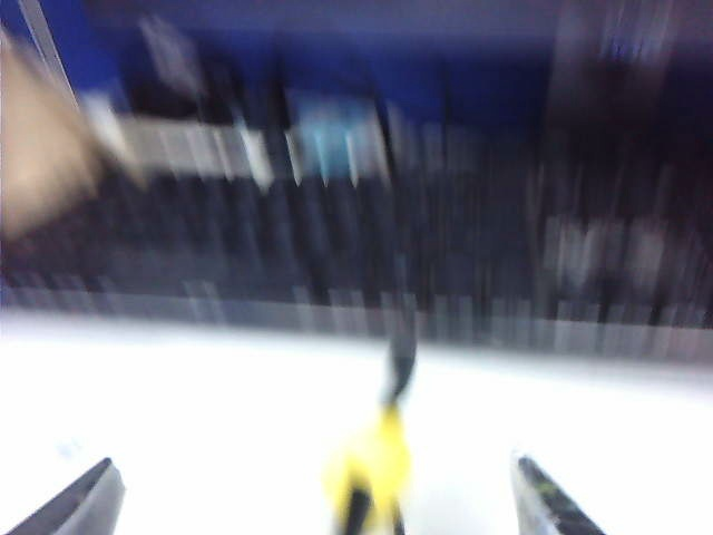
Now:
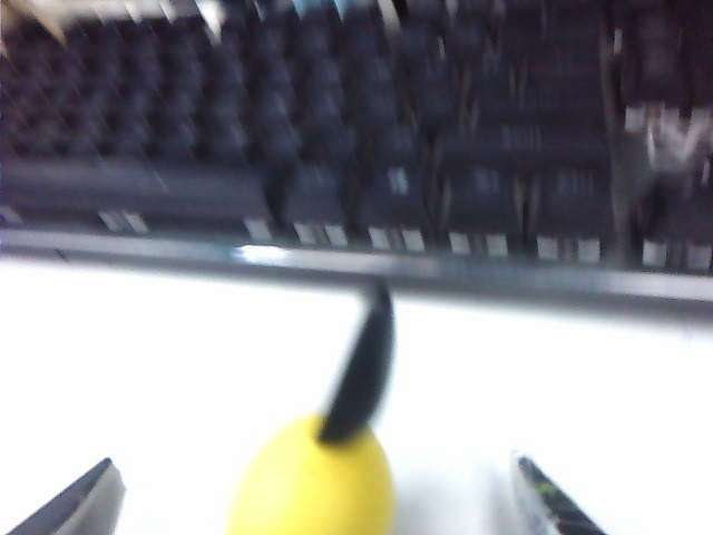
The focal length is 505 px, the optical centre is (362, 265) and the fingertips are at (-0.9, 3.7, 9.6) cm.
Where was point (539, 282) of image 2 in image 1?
[495, 328]
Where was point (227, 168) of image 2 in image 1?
[281, 254]
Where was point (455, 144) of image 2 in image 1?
[436, 241]
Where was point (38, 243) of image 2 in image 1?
[130, 304]
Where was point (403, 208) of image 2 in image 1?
[403, 279]
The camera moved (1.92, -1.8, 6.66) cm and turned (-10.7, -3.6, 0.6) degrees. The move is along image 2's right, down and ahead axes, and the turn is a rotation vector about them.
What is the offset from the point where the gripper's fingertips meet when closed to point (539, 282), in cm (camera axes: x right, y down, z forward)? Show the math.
Match in image 1: (495, 328)
Lens distortion: small
Corrected for the turn = (495, 328) rotated by (10.7, 3.6, -0.6) degrees = (529, 232)
Shift in y = 232 − 282 = -50 px
Pixels from centre = 232 − 265 = -33 px
Depth = (focal length × move down − pixels from centre × move ahead) / shift = (505 × (-1.8) − (-33) × 6.66) / (-50) = (-909 − (-219.78)) / (-50) = -689.22 / (-50) = 13.8 cm
Right of the camera = (x − centre x) × depth / focal length = (539 − 362) × 13.8 / 505 = 4.8 cm
Down from the camera = (y − centre y) × depth / focal length = (282 − 265) × 13.8 / 505 = 0.5 cm
Offset = (right, down, depth) − fingertips = (4.8, 0.5, 13.8) − (-0.9, 3.7, 9.6) = (5.7, -3.2, 4.2) cm
Would the fingertips close on that exact spot? no
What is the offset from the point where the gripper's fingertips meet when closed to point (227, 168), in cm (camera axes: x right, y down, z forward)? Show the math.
Match in image 1: (281, 254)
Lens distortion: small
Corrected for the turn = (281, 254) rotated by (10.7, 3.6, -0.6) degrees = (311, 159)
Shift in x = 311 − 227 = 84 px
Pixels from centre = 311 − 362 = -51 px
Depth = (focal length × move right − pixels from centre × move ahead) / shift = (505 × 1.92 − (-51) × 6.66) / 84 = (969.6 − (-339.66)) / 84 = 1309.26 / 84 = 15.6 cm
Right of the camera = (x − centre x) × depth / focal length = (227 − 362) × 15.6 / 505 = -4.2 cm
Down from the camera = (y − centre y) × depth / focal length = (168 − 265) × 15.6 / 505 = -3.0 cm
Offset = (right, down, depth) − fingertips = (-4.2, -3.0, 15.6) − (-0.9, 3.7, 9.6) = (-3.3, -6.7, 6.0) cm
Would the fingertips close on that exact spot? no
